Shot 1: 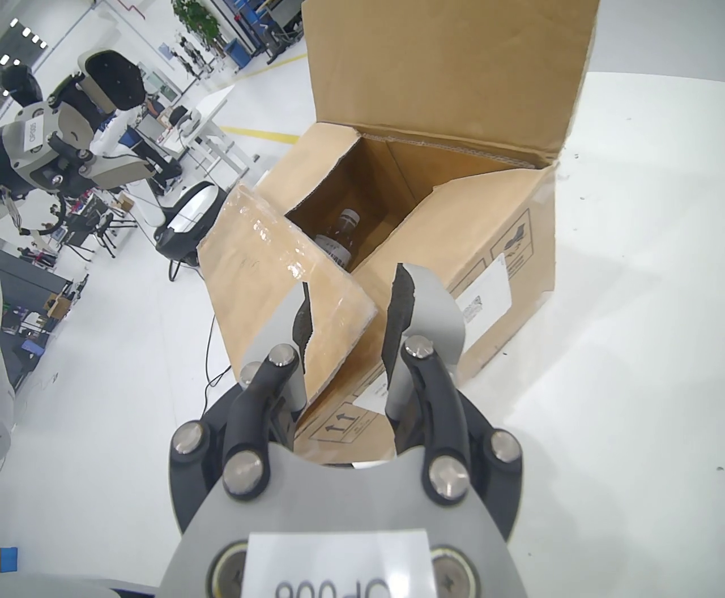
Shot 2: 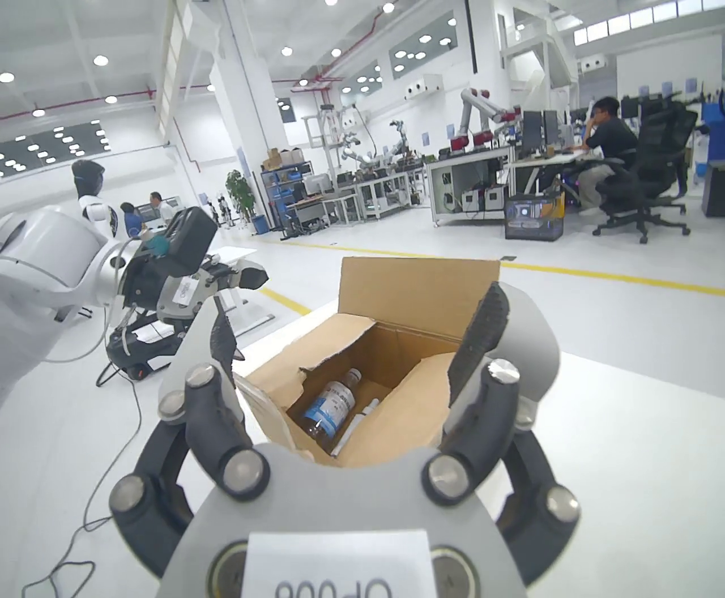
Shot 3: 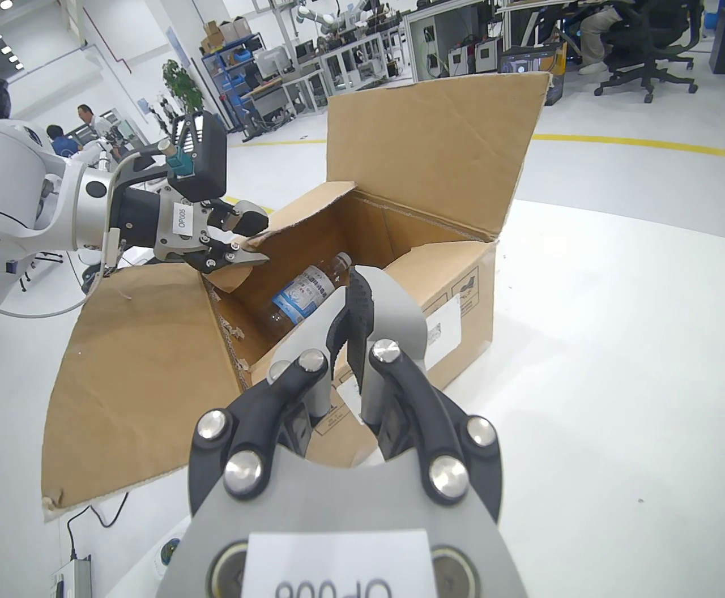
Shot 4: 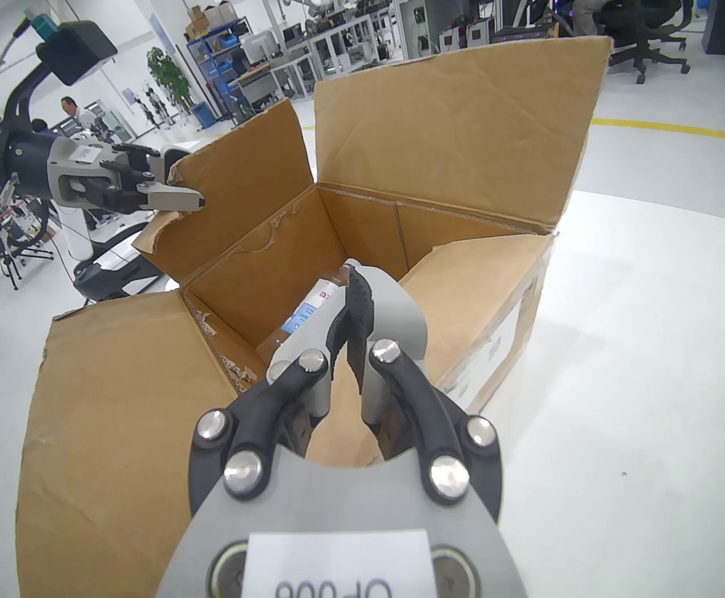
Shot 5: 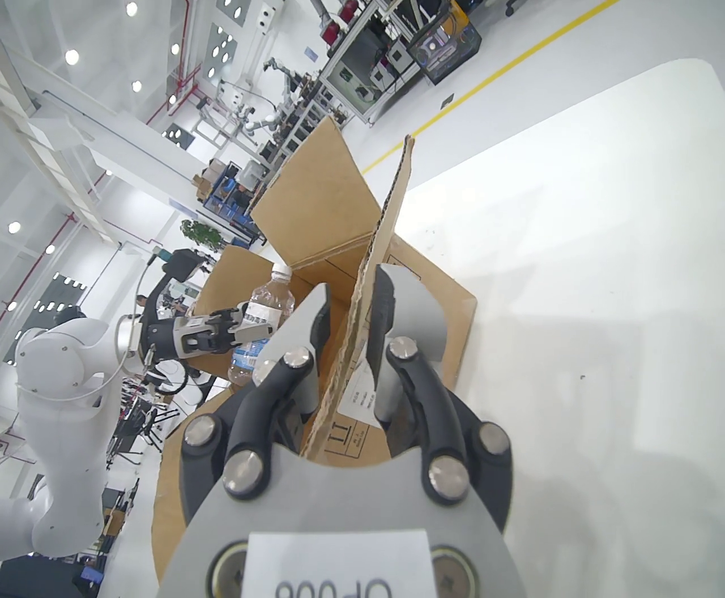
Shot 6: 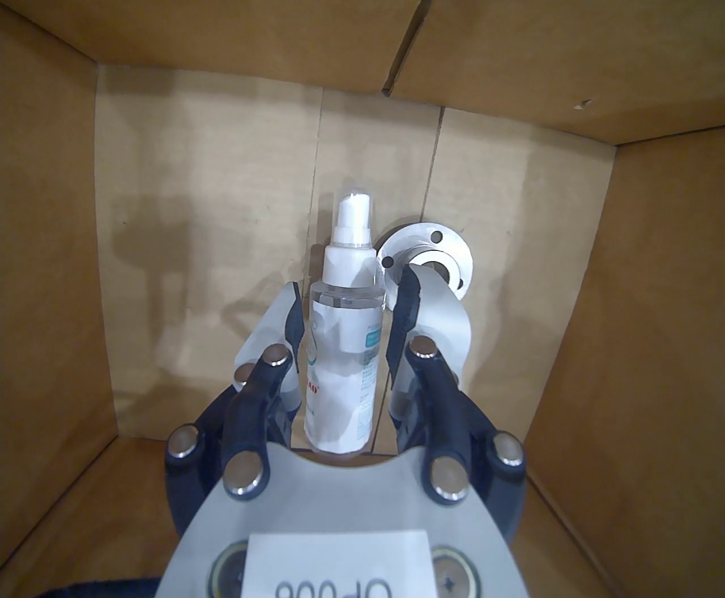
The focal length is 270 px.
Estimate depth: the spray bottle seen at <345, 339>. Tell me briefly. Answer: Somewhere near 11 cm.
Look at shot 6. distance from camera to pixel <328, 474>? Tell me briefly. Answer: Roughly 6 cm from the viewpoint.
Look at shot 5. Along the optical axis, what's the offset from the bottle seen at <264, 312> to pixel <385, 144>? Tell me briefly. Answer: By about 243 cm.
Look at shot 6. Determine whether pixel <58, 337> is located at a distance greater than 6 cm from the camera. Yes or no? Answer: yes
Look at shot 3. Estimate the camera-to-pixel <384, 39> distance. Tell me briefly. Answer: The camera is 398 cm from pixel <384, 39>.
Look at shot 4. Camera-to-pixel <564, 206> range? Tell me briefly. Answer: 18 cm from the camera.
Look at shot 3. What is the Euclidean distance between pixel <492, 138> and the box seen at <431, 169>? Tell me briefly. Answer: It comes to 6 cm.
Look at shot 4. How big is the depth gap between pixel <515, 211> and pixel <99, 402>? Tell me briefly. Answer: About 5 cm further away.
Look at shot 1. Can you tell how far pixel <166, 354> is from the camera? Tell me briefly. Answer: Roughly 186 cm.
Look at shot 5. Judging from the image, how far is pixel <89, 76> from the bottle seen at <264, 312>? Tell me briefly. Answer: Estimated: 679 cm.
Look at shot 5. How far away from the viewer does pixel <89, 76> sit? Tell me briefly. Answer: Around 414 cm.
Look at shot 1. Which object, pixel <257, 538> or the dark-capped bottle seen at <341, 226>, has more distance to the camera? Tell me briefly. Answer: The dark-capped bottle seen at <341, 226> is further away.
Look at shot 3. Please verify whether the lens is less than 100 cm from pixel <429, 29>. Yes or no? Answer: no
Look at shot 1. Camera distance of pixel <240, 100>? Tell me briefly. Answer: Roughly 431 cm from the viewpoint.
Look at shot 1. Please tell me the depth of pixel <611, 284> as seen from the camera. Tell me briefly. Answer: It's 23 cm away.
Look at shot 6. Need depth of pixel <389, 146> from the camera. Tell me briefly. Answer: That's 14 cm.
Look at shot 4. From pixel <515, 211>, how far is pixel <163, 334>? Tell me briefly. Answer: Close to 30 cm.
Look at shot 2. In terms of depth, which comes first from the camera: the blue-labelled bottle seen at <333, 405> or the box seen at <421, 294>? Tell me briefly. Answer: The box is closer.
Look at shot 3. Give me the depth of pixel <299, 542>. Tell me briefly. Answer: Estimated at 5 cm.
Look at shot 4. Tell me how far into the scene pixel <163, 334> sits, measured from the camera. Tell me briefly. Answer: Approximately 23 cm.
